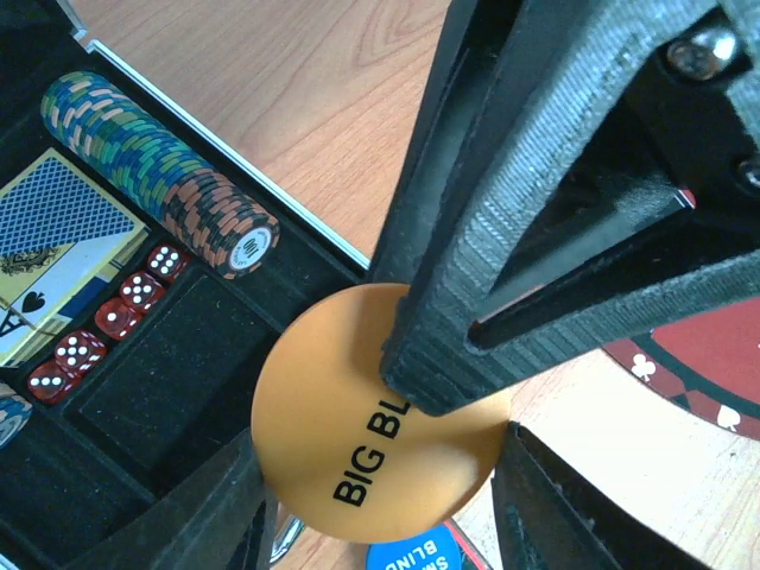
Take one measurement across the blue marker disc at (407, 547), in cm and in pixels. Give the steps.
True span ≈ 4.4 cm
Endpoints: (369, 547), (457, 547)
Span in pixels = 457 − 369 = 88 px
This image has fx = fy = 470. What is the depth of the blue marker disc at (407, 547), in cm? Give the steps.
Depth = focal length × true span / span in pixels = 470 × 4.4 / 88 = 23.5 cm
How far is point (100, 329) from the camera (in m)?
0.236
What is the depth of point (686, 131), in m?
0.068
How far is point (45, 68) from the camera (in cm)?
22.5
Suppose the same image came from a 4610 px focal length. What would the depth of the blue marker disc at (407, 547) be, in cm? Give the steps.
Depth = focal length × true span / span in pixels = 4610 × 4.4 / 88 = 230.5 cm
